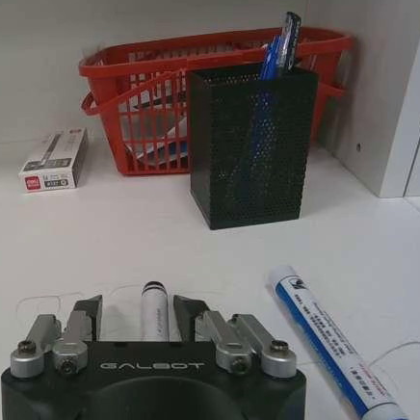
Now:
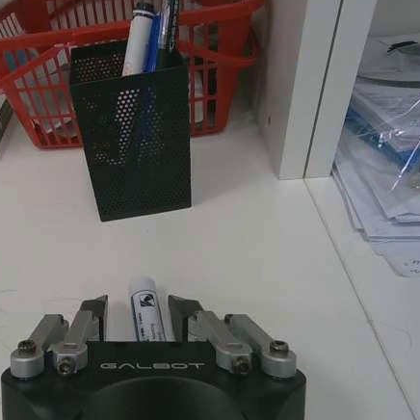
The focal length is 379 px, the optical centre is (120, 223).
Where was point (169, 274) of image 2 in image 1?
[297, 272]
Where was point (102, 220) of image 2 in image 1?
[211, 228]
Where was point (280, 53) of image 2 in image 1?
[377, 81]
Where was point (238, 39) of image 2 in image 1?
[331, 73]
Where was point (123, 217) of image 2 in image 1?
[231, 226]
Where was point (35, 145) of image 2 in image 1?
[120, 172]
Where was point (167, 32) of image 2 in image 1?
[287, 51]
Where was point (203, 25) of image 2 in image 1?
[302, 59]
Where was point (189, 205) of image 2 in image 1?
[297, 217]
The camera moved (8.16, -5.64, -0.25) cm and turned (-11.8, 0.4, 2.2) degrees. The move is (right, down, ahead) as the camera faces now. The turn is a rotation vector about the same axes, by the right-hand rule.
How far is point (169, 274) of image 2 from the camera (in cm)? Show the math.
Same point in image 1: (297, 272)
Lens distortion: small
Corrected for the turn = (297, 272) rotated by (11.8, -0.4, -2.2) degrees = (293, 187)
Shift in x = 293 − 169 = 124 px
Pixels from centre = 293 − 120 = 173 px
Depth = (focal length × move right − pixels from centre × move ahead) / shift = (379 × 8.16 − 173 × (-0.25)) / 124 = (3092.64 − (-43.25)) / 124 = 3135.89 / 124 = 25.3 cm
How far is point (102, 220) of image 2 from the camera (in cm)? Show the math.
Same point in image 1: (211, 228)
Lens distortion: small
Corrected for the turn = (211, 228) rotated by (11.8, -0.4, -2.2) degrees = (209, 146)
Shift in x = 209 − 102 = 107 px
Pixels from centre = 209 − 120 = 89 px
Depth = (focal length × move right − pixels from centre × move ahead) / shift = (379 × 8.16 − 89 × (-0.25)) / 107 = (3092.64 − (-22.25)) / 107 = 3114.89 / 107 = 29.1 cm
